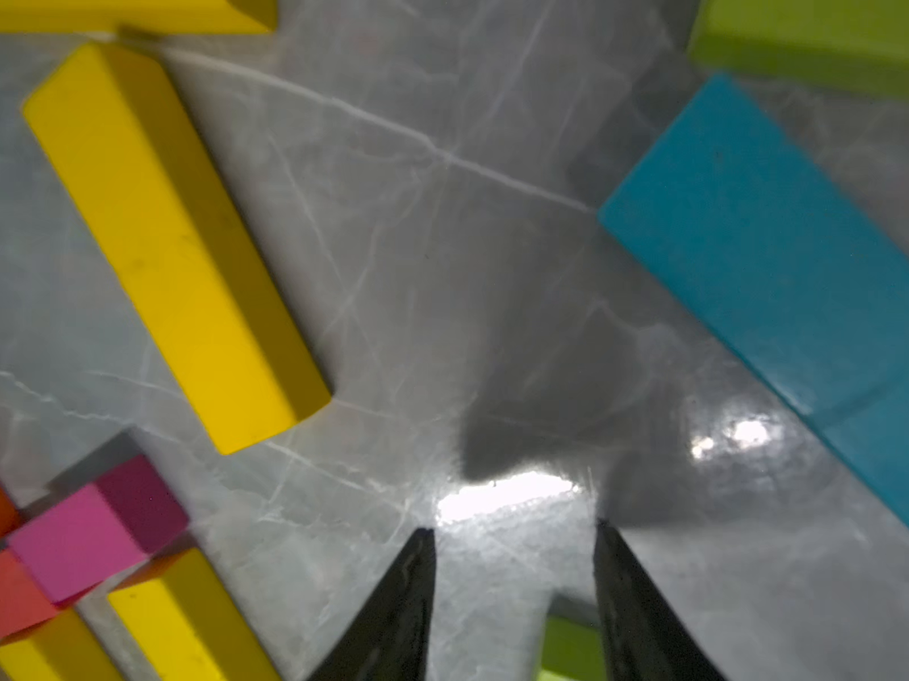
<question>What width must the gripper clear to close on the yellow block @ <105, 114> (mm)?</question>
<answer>32mm.</answer>
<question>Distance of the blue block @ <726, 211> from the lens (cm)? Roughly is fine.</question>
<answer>7cm.</answer>
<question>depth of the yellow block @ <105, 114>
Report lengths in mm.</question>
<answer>87mm.</answer>
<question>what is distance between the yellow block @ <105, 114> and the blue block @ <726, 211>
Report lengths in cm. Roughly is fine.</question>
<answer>13cm.</answer>
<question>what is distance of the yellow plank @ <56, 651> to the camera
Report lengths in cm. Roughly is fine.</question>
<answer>16cm.</answer>
